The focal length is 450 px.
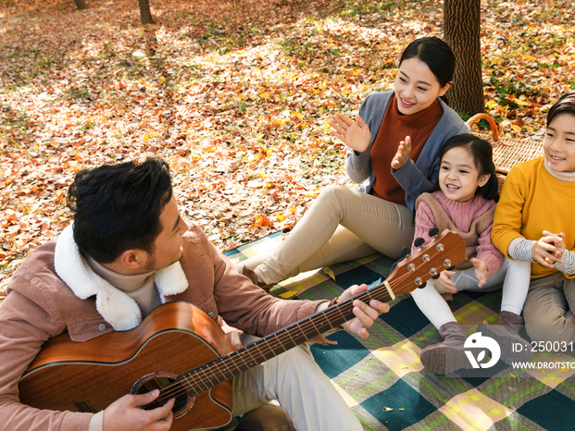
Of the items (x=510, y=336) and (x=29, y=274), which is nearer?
(x=29, y=274)

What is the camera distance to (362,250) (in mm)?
3322

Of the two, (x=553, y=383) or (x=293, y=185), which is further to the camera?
(x=293, y=185)

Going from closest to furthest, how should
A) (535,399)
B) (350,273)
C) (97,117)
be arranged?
1. (535,399)
2. (350,273)
3. (97,117)

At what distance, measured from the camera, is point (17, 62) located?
32.7ft

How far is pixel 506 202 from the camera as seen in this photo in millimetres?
2577

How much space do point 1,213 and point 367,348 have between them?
404cm

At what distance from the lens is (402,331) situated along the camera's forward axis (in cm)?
275

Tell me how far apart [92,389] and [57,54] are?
10419 mm

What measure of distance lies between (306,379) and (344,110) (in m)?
4.84

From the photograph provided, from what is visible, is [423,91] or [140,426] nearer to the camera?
[140,426]

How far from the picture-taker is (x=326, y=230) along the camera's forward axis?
9.66 feet

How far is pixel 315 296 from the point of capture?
3.09 m

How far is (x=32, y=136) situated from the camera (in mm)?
6591

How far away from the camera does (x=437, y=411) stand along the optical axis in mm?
2247

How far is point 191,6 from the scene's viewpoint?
13046 millimetres

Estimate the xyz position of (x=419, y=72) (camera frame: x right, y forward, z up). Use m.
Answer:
(0.81, 2.72, 0.87)

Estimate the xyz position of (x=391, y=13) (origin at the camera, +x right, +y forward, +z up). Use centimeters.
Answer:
(213, 915, 416)

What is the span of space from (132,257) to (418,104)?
200 centimetres

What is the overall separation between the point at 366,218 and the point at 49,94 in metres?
7.38

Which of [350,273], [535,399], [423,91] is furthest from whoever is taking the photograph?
[350,273]

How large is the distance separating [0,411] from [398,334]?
80.2 inches

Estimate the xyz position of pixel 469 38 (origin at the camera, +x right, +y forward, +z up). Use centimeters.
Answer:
(199, 482, 193)
